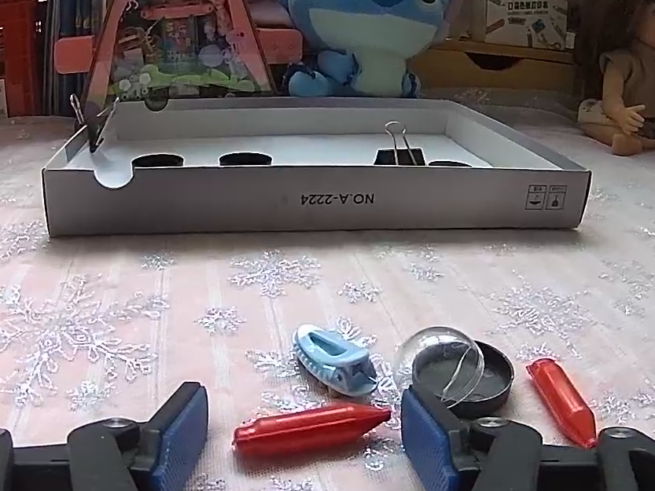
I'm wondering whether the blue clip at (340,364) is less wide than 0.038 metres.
Yes.
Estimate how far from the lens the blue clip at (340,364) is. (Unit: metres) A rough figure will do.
Roughly 0.18 metres.
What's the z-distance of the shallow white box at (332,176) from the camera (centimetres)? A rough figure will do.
29 centimetres.
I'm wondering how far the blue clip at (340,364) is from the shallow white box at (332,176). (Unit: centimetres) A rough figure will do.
I get 13 centimetres.
